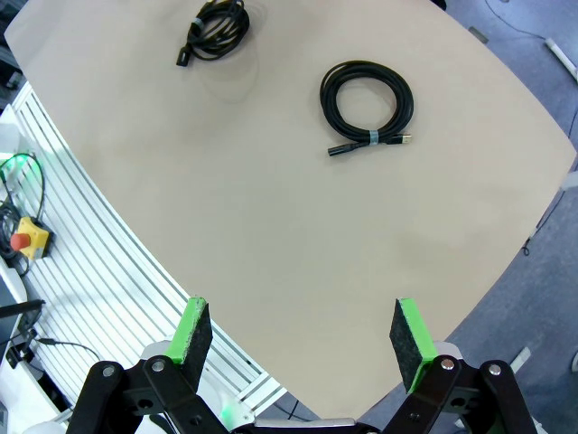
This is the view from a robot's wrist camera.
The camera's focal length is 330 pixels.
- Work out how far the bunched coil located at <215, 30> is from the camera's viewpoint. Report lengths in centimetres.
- 44.6 cm.
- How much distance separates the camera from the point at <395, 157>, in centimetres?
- 42.0 cm.
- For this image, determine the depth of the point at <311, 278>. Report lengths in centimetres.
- 42.9 cm.
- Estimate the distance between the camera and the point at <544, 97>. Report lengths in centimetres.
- 120.4 cm.
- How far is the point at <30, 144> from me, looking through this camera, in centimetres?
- 65.3 cm.
